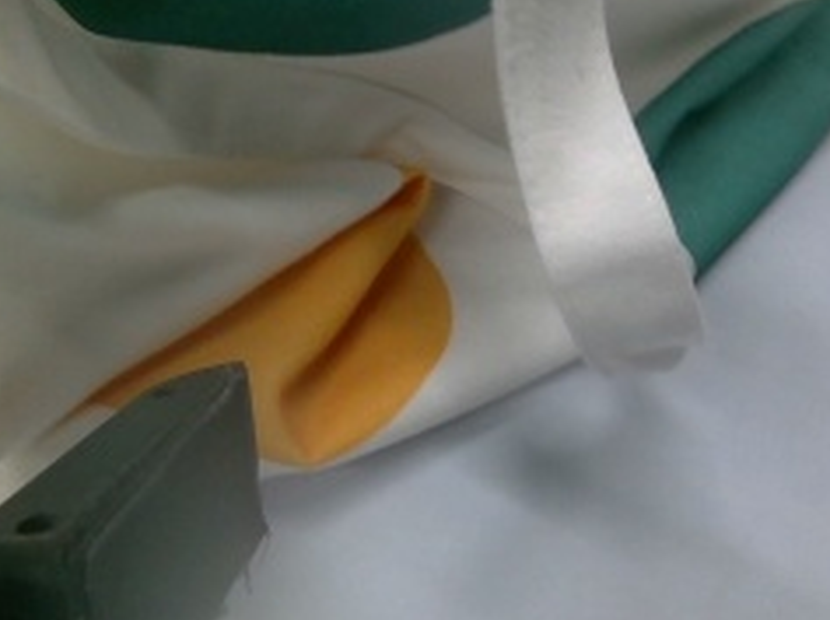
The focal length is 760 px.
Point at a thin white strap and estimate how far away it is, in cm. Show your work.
Position in the image: (618, 264)
Edge pixels: (515, 164), (634, 133)
Apparent size = √((634 - 515)² + (164 - 133)²) = 123 px
True size ≈ 2.1 cm
Depth = focal length × true size / apparent size = 760 × 2.1 / 123 = 13.0 cm
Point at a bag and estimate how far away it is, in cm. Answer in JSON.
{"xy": [292, 148], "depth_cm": 18.7}
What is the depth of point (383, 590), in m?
0.17
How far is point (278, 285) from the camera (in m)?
0.19
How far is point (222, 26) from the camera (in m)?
0.14
